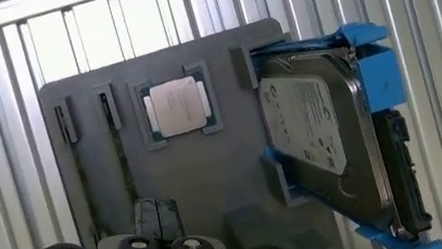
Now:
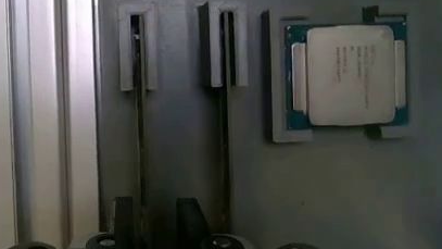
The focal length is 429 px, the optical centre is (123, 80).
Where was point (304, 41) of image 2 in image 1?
[149, 95]
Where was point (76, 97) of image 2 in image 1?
[42, 153]
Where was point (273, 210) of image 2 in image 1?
[161, 186]
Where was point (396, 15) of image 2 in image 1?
[195, 68]
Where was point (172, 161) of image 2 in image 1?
[100, 173]
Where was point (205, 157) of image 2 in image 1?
[117, 167]
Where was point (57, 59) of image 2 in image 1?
[26, 134]
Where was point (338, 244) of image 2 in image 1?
[201, 195]
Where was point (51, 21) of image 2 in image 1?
[18, 114]
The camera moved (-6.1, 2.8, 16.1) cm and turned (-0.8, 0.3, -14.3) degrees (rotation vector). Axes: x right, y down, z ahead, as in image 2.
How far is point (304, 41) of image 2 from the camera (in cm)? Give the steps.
Same point in image 1: (149, 95)
Lens distortion: small
Without the rotation = (149, 95) rotated by (0.8, -0.3, 14.3) degrees = (143, 95)
Parallax in x = 143 - 304 = -161 px
Pixels from centre = 143 - 123 = 20 px
Depth = (focal length · move right - pixels from centre · move ahead) / parallax = (429 · (-6.1) - 20 · 16.1) / (-161) = (-2616.9 - 322) / (-161) = -2938.9 / (-161) = 18.3 cm
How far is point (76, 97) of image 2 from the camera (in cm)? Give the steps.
Same point in image 1: (42, 153)
Lens distortion: small
Without the rotation = (42, 153) rotated by (0.8, -0.3, 14.3) degrees = (25, 124)
Parallax in x = 25 - 76 = -51 px
Pixels from centre = 25 - 123 = -98 px
Depth = (focal length · move right - pixels from centre · move ahead) / parallax = (429 · (-6.1) - (-98) · 16.1) / (-51) = (-2616.9 - (-1577.8)) / (-51) = -1039.1 / (-51) = 20.4 cm
